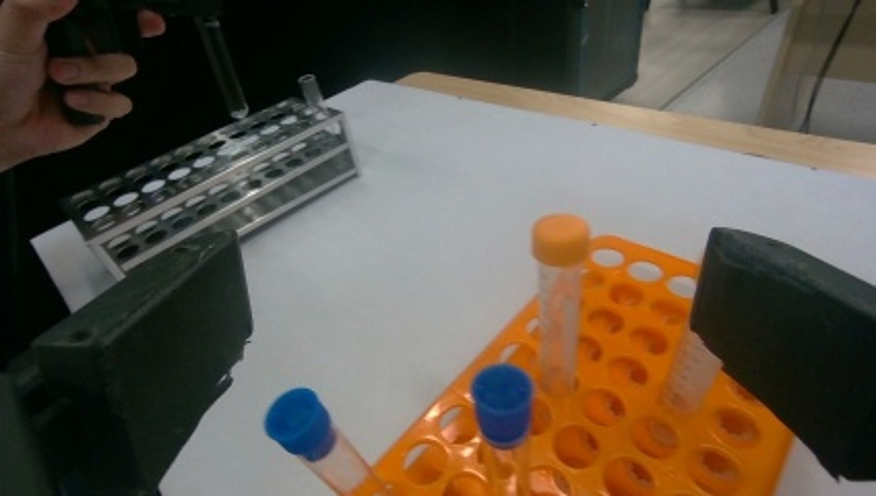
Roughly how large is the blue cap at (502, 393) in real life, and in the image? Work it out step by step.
Real span ≈ 2.1 cm
Opposite edges: (502, 364), (502, 447)
Apparent span = 447 - 364 = 83 px
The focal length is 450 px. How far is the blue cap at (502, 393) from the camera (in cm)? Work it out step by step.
Depth = focal length * real span / apparent span = 450 * 2.1 / 83 = 11.4 cm
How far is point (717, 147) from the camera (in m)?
0.461
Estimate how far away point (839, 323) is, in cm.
6.1
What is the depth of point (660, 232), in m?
0.345
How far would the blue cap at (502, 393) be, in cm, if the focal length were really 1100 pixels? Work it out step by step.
Depth = focal length * real span / apparent span = 1100 * 2.1 / 83 = 27.8 cm
